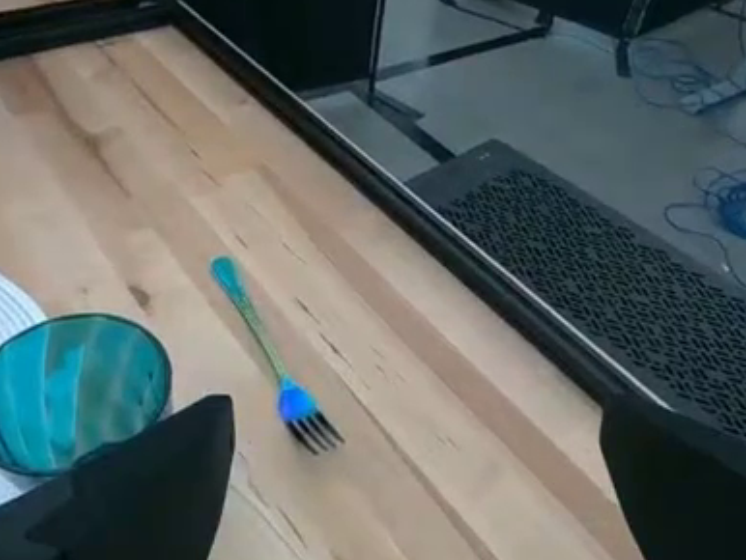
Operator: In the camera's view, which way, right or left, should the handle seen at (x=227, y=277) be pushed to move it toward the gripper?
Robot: right
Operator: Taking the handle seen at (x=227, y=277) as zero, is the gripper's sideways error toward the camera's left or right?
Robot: right
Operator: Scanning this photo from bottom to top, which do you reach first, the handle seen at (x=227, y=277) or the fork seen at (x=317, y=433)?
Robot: the fork
